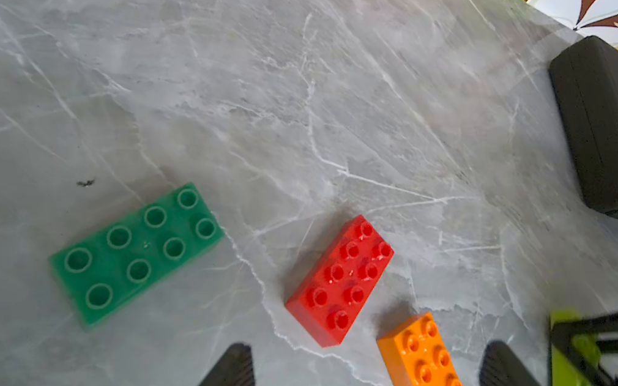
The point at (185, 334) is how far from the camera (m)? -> about 0.217 metres
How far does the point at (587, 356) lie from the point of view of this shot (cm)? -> about 30.0 centimetres
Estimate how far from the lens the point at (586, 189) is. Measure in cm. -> about 40.0 centimetres
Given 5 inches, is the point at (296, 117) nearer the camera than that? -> nope
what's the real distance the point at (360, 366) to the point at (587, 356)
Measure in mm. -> about 187 millimetres
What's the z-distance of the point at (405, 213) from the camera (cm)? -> about 29.7 centimetres
